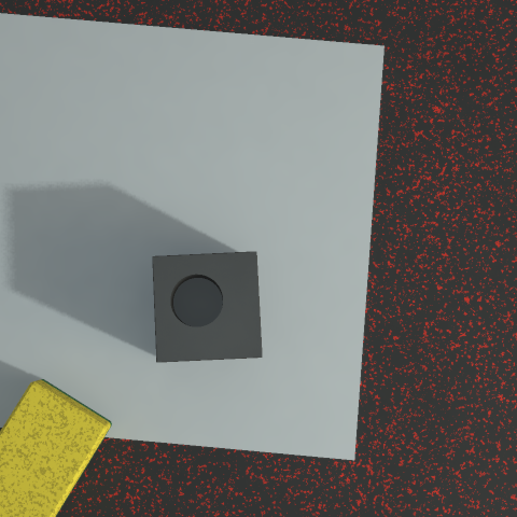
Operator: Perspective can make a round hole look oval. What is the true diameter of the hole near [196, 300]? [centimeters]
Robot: 3.3
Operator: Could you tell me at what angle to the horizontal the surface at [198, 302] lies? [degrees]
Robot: 0
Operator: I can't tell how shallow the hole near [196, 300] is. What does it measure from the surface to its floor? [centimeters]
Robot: 3.2
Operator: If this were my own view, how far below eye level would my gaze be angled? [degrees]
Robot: 84
